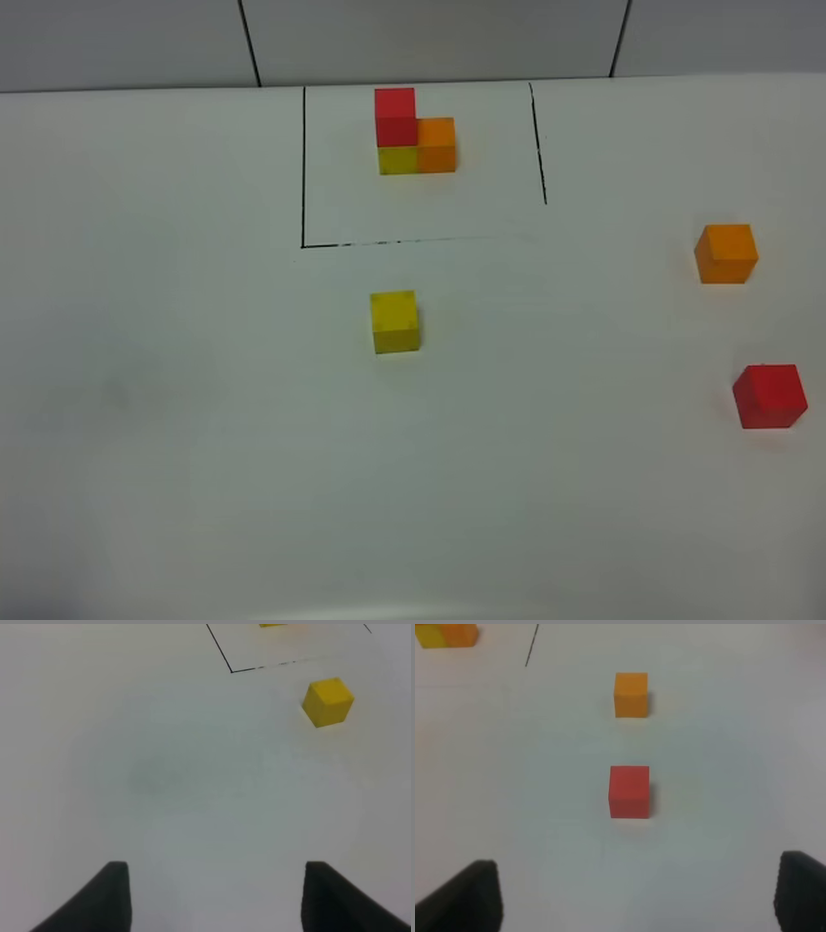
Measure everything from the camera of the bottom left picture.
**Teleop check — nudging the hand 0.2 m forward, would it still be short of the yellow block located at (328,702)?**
yep

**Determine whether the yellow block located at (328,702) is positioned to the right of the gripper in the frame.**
yep

